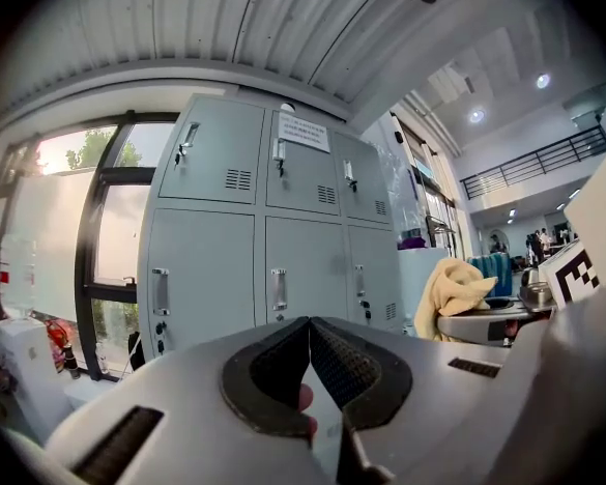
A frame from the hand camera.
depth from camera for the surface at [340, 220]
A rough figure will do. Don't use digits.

fifty-three centimetres

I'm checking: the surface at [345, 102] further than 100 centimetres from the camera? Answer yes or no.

yes

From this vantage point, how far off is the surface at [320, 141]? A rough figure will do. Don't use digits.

fifty-seven centimetres

